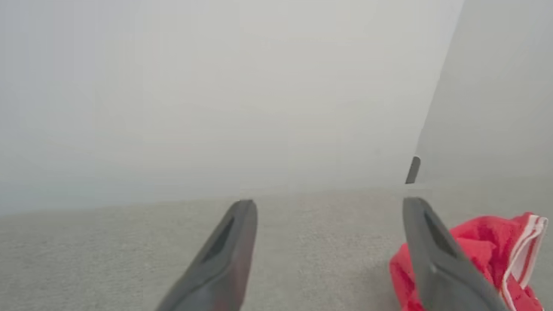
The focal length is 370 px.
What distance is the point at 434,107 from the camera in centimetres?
80.1

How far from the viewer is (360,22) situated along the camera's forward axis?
58.3cm

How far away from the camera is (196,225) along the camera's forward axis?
0.41m

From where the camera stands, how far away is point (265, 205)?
43.9 centimetres

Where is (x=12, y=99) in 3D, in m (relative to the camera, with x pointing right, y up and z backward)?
(-0.347, 0.074, -0.537)

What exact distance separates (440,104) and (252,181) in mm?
456

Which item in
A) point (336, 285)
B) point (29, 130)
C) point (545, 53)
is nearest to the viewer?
point (336, 285)

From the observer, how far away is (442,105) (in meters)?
0.80

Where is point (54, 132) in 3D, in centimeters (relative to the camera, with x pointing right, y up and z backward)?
(-31.3, 3.4, -57.5)

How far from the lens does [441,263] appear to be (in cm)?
7.6

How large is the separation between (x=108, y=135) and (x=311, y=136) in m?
0.33

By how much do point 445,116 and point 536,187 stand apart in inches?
13.86

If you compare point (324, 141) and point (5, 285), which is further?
point (324, 141)

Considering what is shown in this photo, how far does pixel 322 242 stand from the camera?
382mm

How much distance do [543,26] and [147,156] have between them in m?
0.86

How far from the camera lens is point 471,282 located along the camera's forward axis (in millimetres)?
70

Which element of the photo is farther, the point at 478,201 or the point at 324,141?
the point at 324,141

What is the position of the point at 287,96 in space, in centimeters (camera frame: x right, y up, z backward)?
(1.9, 9.9, -63.1)

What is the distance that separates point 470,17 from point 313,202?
1.770 ft

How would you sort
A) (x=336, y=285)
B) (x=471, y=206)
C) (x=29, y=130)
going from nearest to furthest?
(x=336, y=285) < (x=471, y=206) < (x=29, y=130)

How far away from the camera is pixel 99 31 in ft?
1.68

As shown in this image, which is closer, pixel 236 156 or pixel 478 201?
pixel 478 201

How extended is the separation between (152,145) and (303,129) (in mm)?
251
